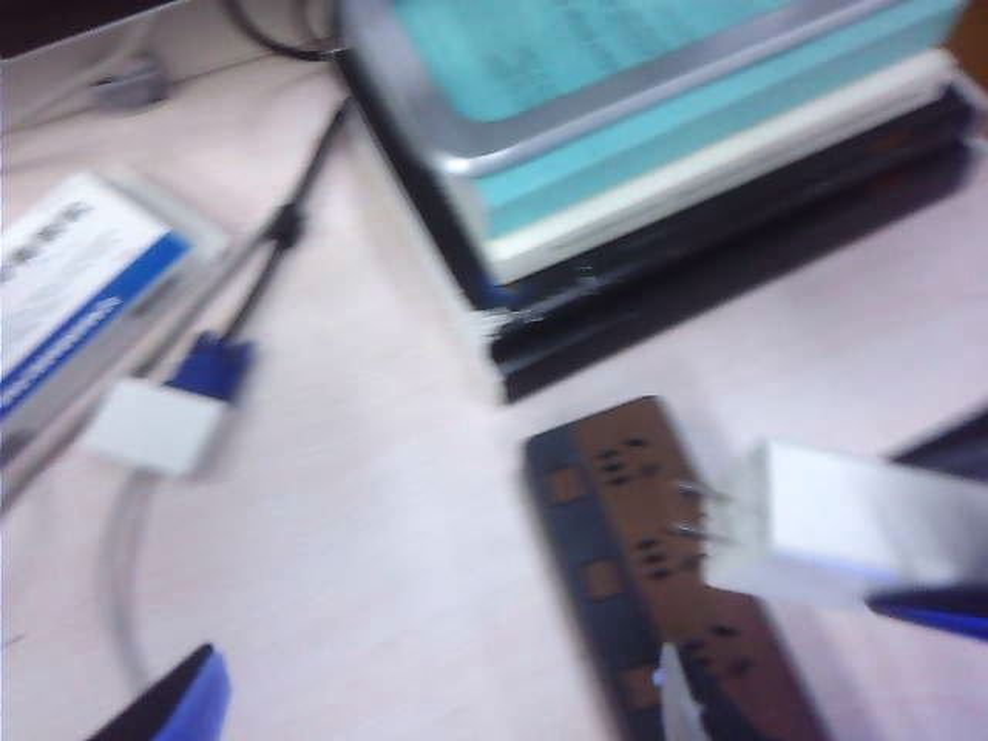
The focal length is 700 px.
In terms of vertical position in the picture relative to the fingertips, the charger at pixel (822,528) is further up.
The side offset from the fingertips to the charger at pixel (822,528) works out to 0.087 m right.
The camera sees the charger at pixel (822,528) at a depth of 0.175 m.
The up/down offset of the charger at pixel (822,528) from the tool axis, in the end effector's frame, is 0.040 m down.
